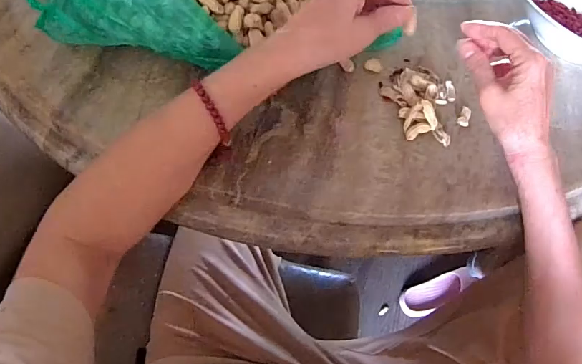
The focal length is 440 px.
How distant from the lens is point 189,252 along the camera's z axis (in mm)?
594

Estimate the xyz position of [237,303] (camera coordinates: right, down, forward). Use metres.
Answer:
(-0.068, 0.153, 0.538)

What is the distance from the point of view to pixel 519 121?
309 millimetres

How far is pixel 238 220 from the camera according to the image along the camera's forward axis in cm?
35.5

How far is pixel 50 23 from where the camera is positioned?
0.367 m

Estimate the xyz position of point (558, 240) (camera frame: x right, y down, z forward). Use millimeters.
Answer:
(209, 56, 304)

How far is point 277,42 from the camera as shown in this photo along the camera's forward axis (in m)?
0.313

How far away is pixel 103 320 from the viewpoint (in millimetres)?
579

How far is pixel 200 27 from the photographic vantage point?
0.365 meters

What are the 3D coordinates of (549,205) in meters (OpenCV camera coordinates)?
(0.202, 0.026, 0.306)

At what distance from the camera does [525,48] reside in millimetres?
299

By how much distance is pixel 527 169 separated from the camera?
31.3 centimetres
